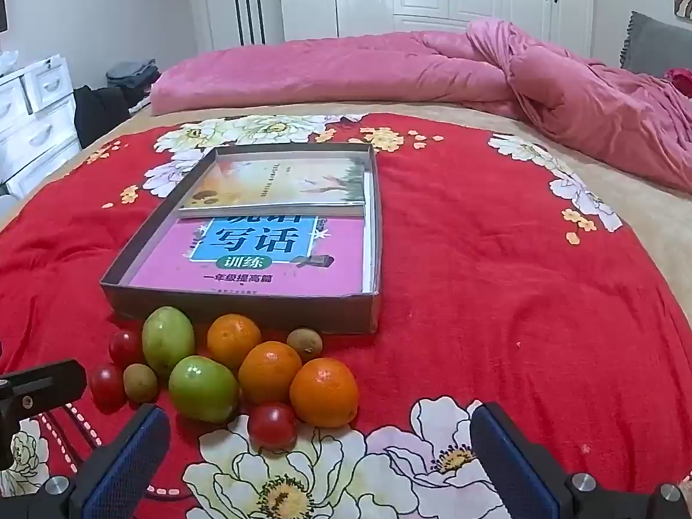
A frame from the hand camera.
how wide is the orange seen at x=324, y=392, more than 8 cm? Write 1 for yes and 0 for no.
0
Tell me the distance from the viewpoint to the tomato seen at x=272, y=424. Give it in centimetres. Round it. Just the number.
20
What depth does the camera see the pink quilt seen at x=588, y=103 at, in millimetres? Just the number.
446
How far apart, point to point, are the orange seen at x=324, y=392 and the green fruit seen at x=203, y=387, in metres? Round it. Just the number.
0.07
